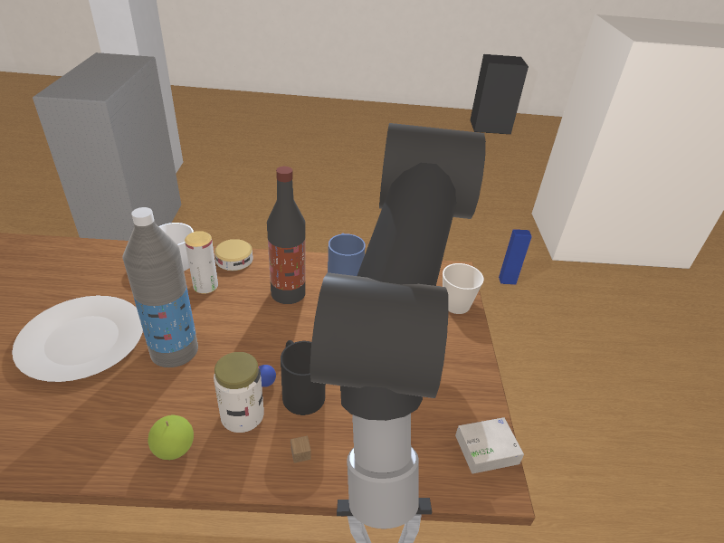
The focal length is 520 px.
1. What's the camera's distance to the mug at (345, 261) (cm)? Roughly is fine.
112cm
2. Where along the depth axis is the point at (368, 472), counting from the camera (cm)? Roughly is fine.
53cm
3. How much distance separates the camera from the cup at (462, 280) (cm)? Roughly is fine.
115cm
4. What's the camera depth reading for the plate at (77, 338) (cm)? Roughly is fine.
100cm
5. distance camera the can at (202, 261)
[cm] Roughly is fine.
107cm
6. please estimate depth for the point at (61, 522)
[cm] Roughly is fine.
152cm
